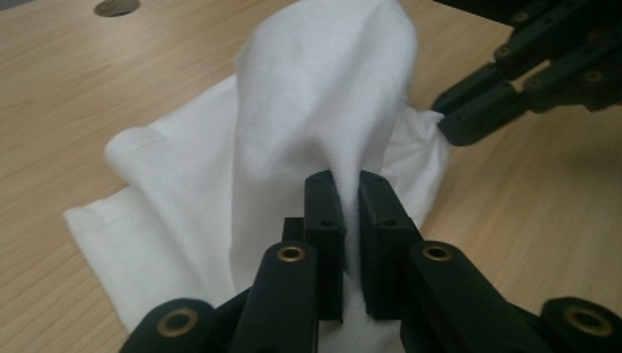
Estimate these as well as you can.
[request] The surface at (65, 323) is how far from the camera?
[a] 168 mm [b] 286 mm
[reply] [a] 168 mm
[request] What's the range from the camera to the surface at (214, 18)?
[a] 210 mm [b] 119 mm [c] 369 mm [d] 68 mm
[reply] [c] 369 mm
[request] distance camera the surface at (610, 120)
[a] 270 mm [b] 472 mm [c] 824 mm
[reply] [a] 270 mm
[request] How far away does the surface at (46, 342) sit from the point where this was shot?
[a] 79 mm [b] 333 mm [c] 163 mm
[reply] [c] 163 mm
